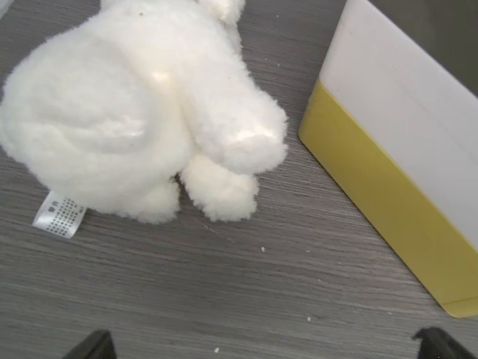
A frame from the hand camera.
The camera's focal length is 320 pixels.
Input: Say how far the tool tip is from the tag. Give it in centimetres.
Output: 18.4
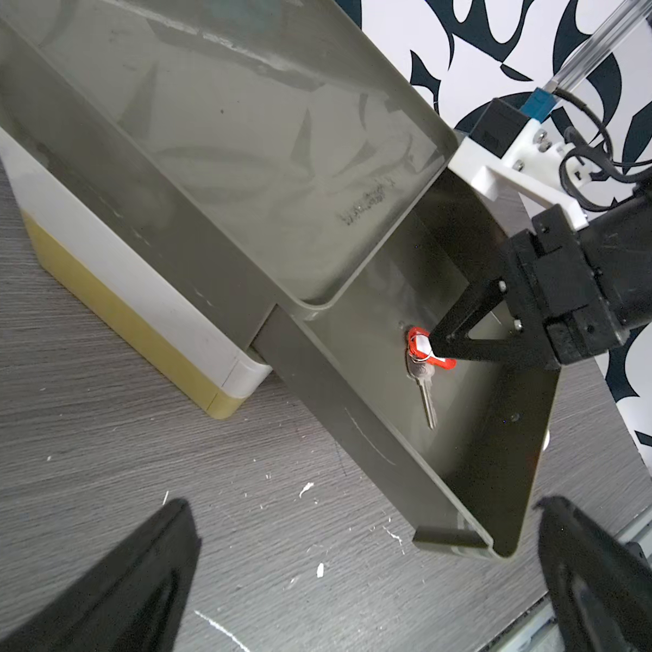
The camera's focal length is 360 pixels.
Input: Say how far the tool tip is from the key. Give it in centimetres.
Output: 16.5
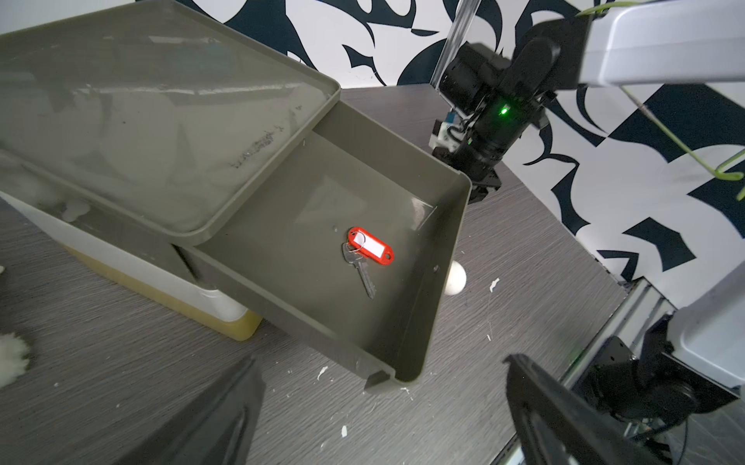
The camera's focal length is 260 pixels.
Input: Say how far the tool tip is from the red tag. Give it in centimetres.
Output: 15.2
